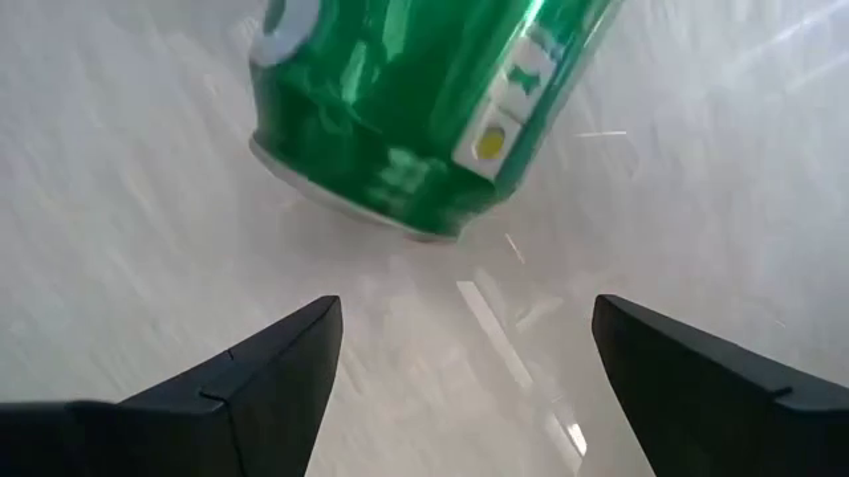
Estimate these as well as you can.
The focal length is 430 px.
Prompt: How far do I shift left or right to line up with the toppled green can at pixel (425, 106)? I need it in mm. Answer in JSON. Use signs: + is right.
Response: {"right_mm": -12}

